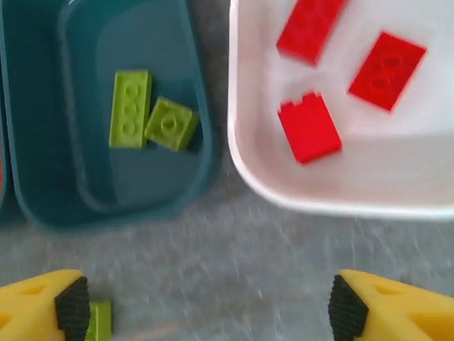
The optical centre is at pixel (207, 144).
To reach the small green square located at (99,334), what x, y, z offset in meters should be added to the fingertip position? Axes are the camera's: x right, y down, z forward. -> [-0.087, 0.117, 0.208]
